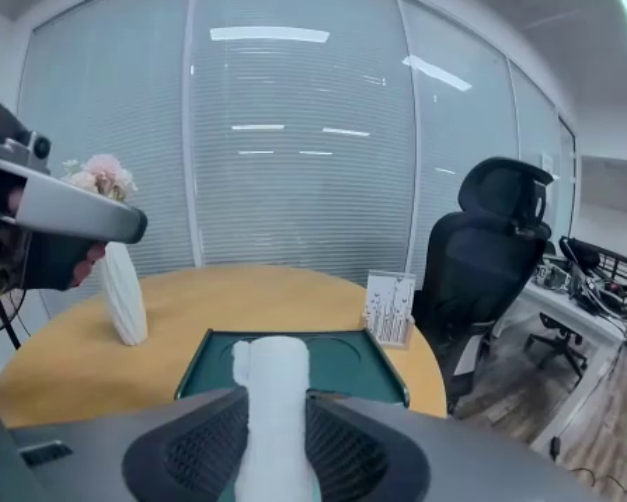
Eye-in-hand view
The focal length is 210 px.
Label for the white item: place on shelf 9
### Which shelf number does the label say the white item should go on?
The label says it should go on shelf 9.

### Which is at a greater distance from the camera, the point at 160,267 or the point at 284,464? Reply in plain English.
The point at 160,267 is further.

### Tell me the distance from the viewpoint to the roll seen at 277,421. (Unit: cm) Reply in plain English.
I'd say 8.6 centimeters.

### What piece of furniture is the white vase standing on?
The round wooden table

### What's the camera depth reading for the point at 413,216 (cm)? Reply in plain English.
116.6 centimeters.

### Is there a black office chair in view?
Yes, there is.

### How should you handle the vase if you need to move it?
Grip its body gently and keep it upright so it doesn't tip or break.

